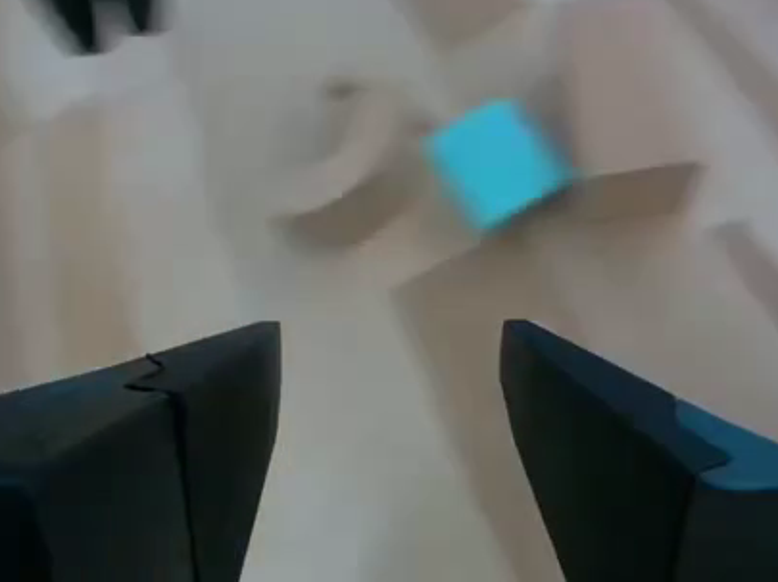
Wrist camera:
What distance along the pointing axis separates the jaws from the cyan block?
(A) 5.3 cm (B) 8.7 cm
Answer:
(B) 8.7 cm
Is the gripper lined up with the cyan block to within 2 cm?
(A) Yes (B) No
Answer:
(B) No
